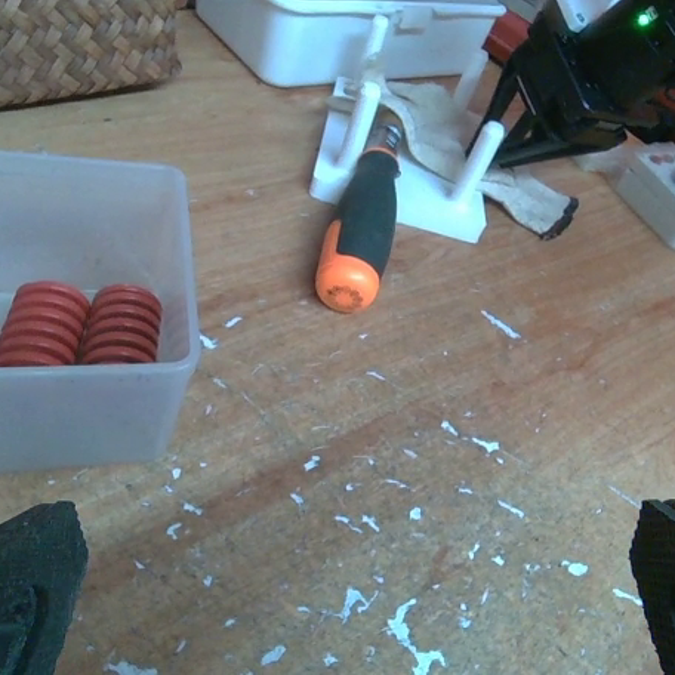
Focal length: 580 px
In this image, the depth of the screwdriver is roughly 30.6cm.
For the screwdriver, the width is 3.4cm.
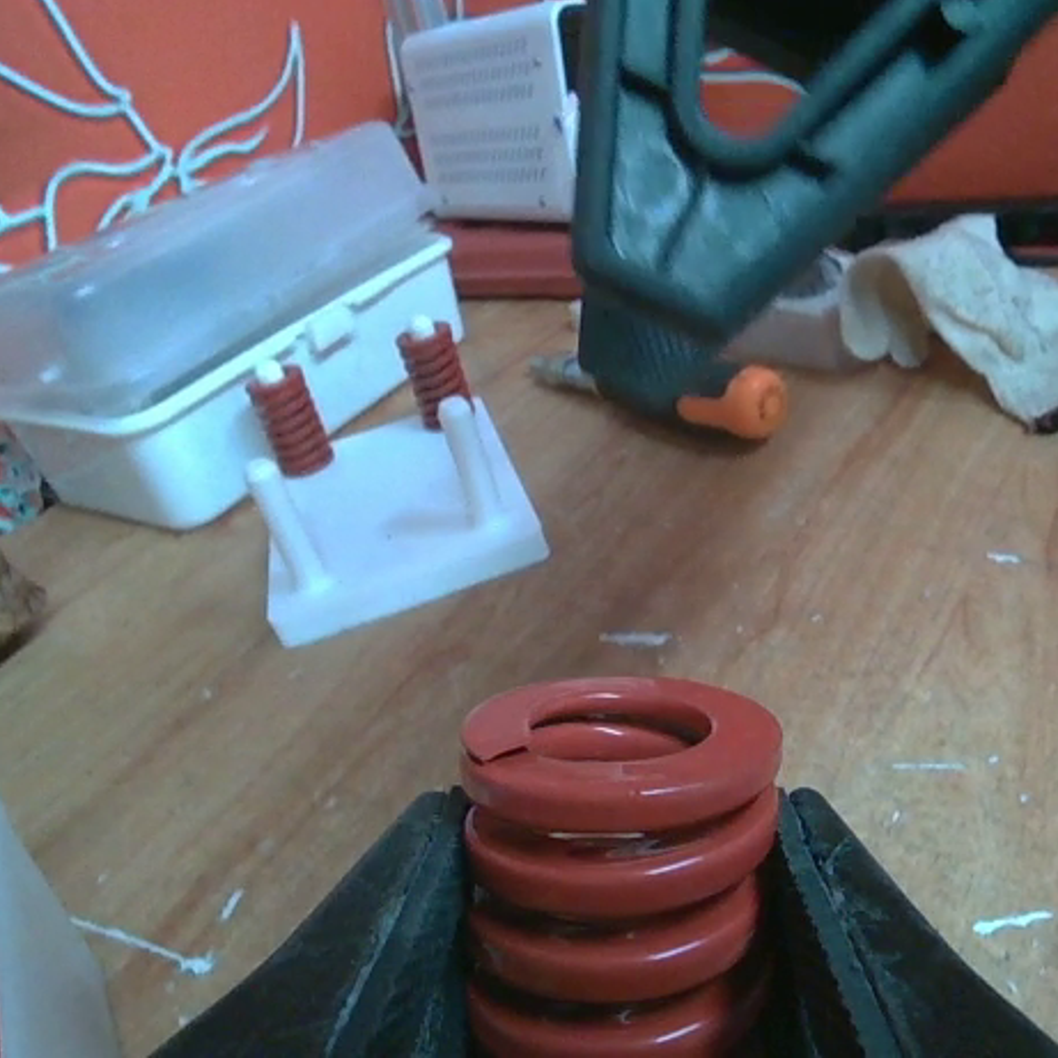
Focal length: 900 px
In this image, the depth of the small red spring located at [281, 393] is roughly 44.9cm.
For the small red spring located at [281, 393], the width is 2.8cm.
